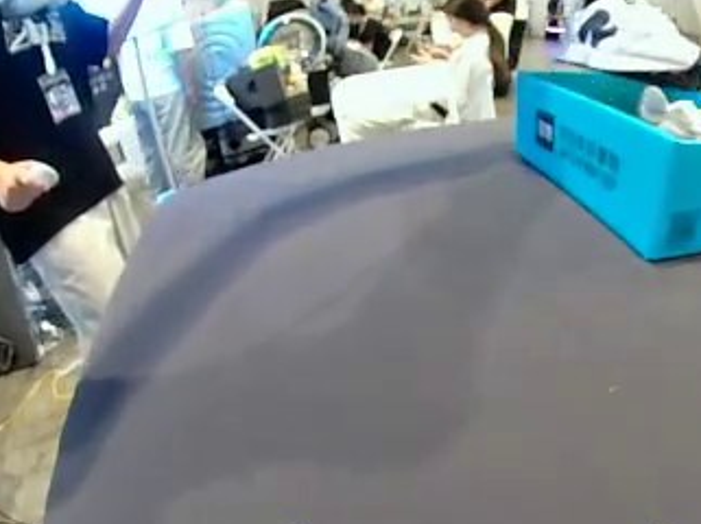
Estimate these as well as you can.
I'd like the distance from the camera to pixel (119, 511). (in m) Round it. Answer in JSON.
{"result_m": 0.30}

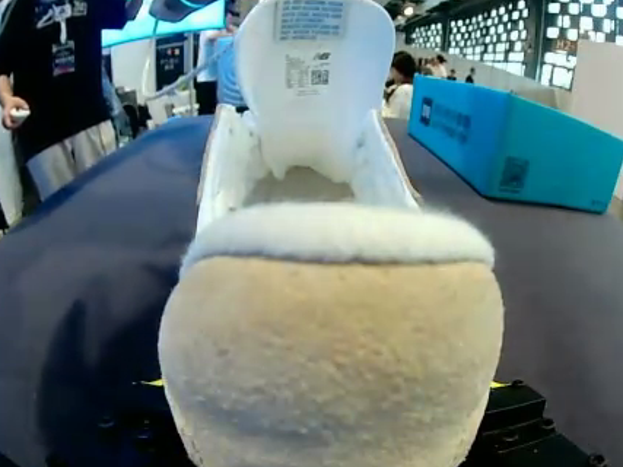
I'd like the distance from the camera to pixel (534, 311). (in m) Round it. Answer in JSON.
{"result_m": 0.18}

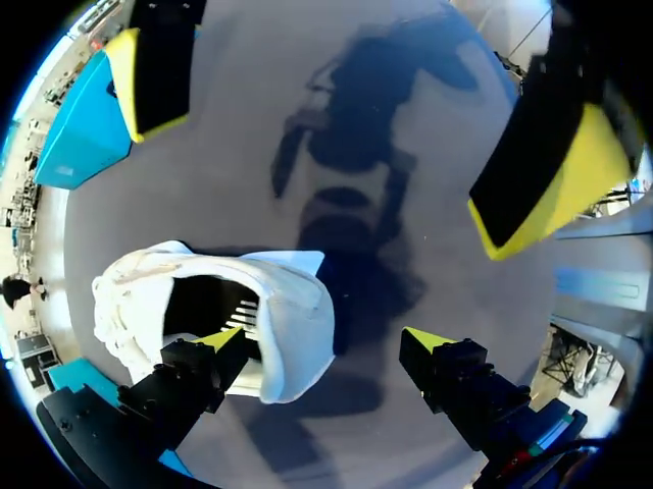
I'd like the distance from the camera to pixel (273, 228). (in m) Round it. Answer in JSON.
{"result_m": 0.19}

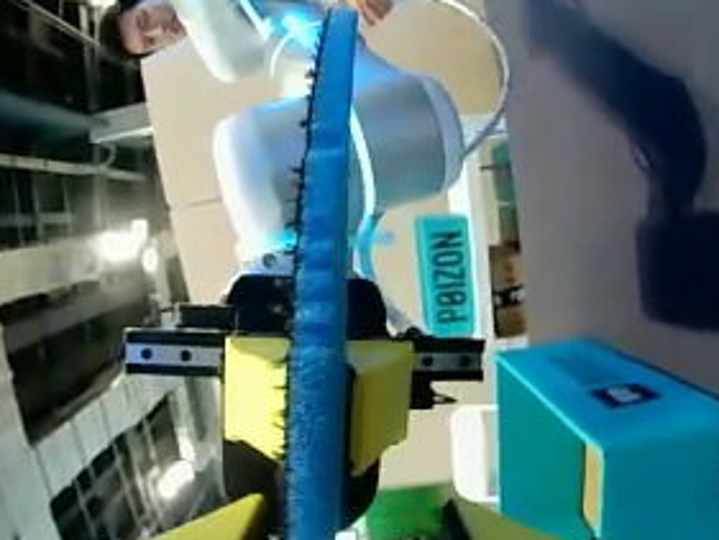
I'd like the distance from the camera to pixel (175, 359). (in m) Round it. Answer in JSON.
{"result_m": 0.19}

